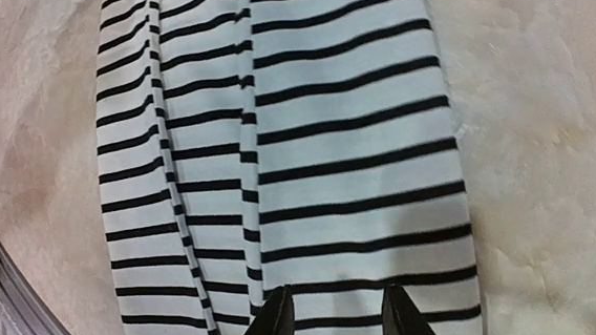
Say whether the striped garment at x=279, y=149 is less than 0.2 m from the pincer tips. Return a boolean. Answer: True
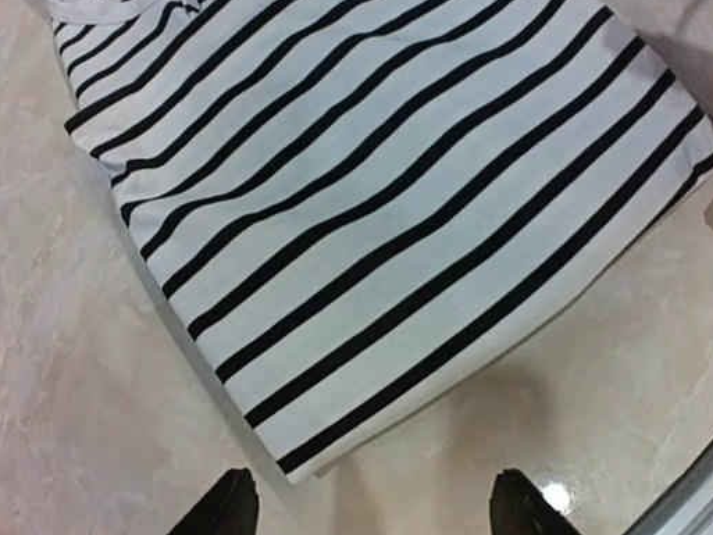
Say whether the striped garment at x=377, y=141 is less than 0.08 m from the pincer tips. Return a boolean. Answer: False
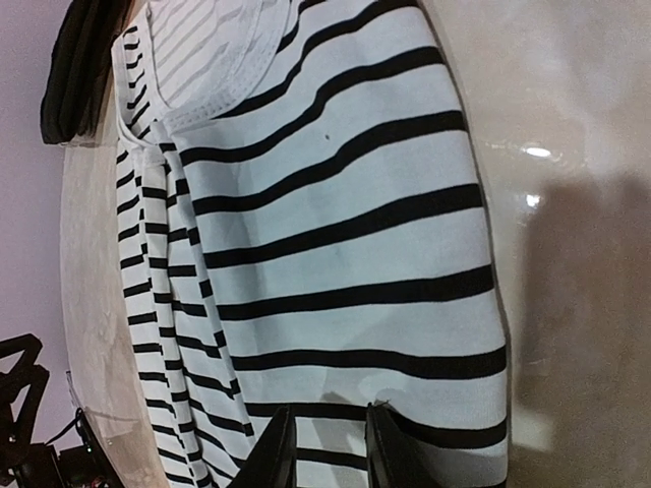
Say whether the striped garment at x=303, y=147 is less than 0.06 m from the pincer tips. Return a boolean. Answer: False
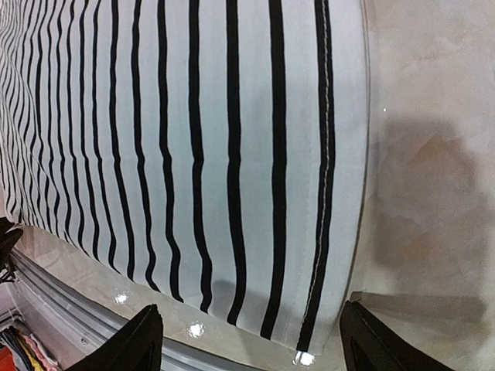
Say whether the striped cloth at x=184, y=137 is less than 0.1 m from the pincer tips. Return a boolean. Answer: True
